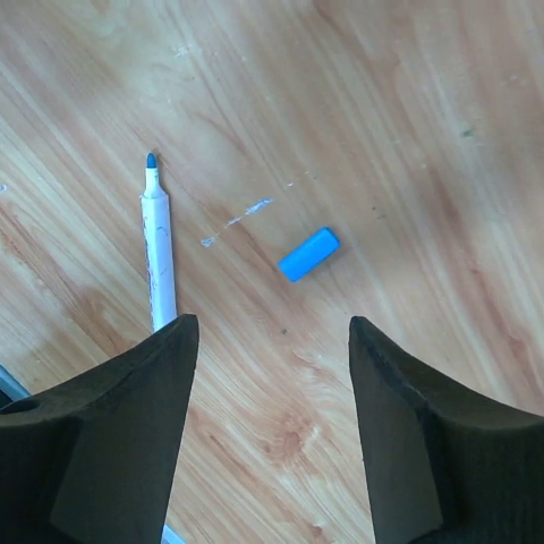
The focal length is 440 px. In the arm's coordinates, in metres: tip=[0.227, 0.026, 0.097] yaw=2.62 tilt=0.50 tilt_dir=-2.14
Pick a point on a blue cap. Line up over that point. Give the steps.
Blue cap: at (323, 243)
Spot straight below the gripper: (273, 248)
Gap right in the picture ≈ 0.025 m
Gap up in the picture ≈ 0.005 m
Picture right, in the arm's axes = (cos(yaw), sin(yaw)) = (cos(2.62), sin(2.62)) = (-0.867, 0.498)
Picture up, in the arm's axes = (-sin(yaw), cos(yaw)) = (-0.498, -0.867)
Move = gap right × picture right + gap up × picture up = 0.025 × (-0.867, 0.498) + 0.005 × (-0.498, -0.867) = (-0.024, 0.008) m
Target = tip + move = (0.227, 0.026) + (-0.024, 0.008) = (0.203, 0.034) m
Length of the move = √((-0.024)² + 0.008²) = 0.025 m
Lined up before moving (within 0.02 m)? 0.025 ≥ 0.02, so no
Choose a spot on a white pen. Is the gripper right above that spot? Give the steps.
White pen: at (154, 201)
Spot straight below the gripper: (273, 248)
Gap right in the picture ≈ -0.056 m
Gap up in the picture ≈ 0.027 m
Picture right, in the arm's axes = (cos(yaw), sin(yaw)) = (cos(2.62), sin(2.62)) = (-0.867, 0.498)
Picture up, in the arm's axes = (-sin(yaw), cos(yaw)) = (-0.498, -0.867)
Move = gap right × picture right + gap up × picture up = -0.056 × (-0.867, 0.498) + 0.027 × (-0.498, -0.867) = (0.035, -0.051) m
Target = tip + move = (0.227, 0.026) + (0.035, -0.051) = (0.262, -0.025) m
Length of the move = √(0.035² + (-0.051)²) = 0.062 m
Lined up (within 0.02 m)? 0.062 ≥ 0.02, so no
